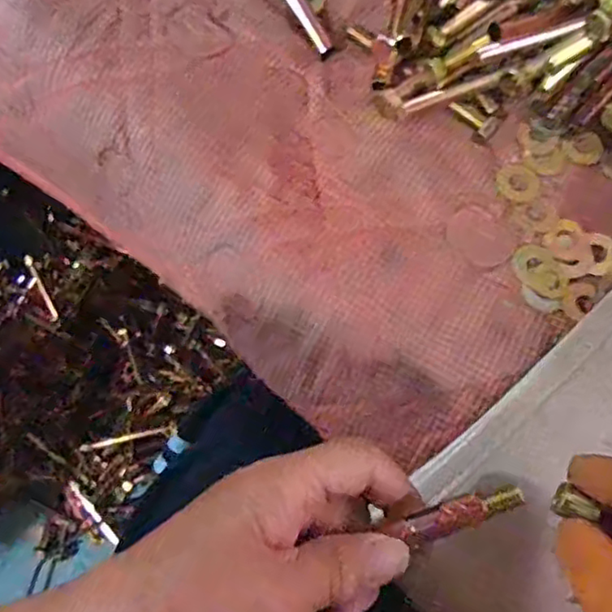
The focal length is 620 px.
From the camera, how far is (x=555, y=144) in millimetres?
345

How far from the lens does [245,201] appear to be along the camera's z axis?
0.31 metres

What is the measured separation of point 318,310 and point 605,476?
147 mm

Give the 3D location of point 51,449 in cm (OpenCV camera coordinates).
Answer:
(-29.0, 16.3, 71.9)

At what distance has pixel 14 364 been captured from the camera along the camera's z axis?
0.73 m

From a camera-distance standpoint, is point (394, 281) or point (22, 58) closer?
point (394, 281)

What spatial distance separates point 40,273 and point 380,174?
55.6cm

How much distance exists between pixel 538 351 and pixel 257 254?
14.6cm

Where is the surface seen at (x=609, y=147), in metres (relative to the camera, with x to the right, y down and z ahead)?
(0.175, -0.091, 0.347)

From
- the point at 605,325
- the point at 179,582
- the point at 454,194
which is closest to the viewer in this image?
the point at 179,582

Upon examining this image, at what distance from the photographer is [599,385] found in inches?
11.13

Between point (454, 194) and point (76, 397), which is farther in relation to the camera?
point (76, 397)

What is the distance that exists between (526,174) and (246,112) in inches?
6.20

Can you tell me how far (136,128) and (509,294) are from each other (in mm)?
216

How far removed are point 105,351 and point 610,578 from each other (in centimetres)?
64.3

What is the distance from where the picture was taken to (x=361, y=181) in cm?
32.4

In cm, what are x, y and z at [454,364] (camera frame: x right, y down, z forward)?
(7.1, 2.7, 29.1)

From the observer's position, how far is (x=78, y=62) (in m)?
0.34

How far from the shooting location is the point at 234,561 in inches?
7.87

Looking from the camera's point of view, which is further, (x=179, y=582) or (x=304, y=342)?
(x=304, y=342)

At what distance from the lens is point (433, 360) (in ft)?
0.96

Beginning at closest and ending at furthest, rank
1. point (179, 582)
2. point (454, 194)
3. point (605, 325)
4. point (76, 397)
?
1. point (179, 582)
2. point (605, 325)
3. point (454, 194)
4. point (76, 397)

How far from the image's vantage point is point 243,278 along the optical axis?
1.038 feet
